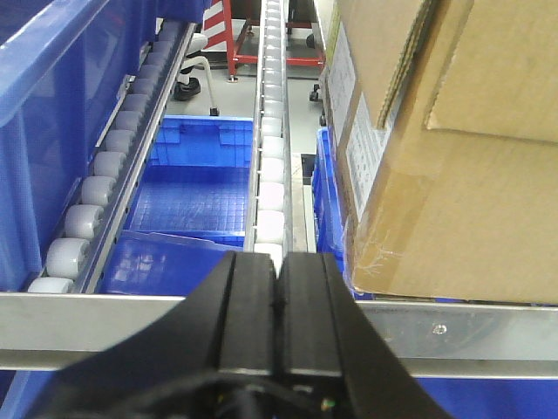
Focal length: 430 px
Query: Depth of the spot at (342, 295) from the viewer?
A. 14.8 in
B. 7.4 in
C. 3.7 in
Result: C
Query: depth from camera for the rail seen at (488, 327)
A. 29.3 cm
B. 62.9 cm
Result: A
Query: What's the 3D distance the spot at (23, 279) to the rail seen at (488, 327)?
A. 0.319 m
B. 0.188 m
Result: A
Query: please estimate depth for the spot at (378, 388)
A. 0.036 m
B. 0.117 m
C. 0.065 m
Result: C
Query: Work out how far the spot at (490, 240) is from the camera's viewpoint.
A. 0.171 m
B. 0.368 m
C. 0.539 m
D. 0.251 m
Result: D
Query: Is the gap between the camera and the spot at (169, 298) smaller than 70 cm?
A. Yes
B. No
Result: A
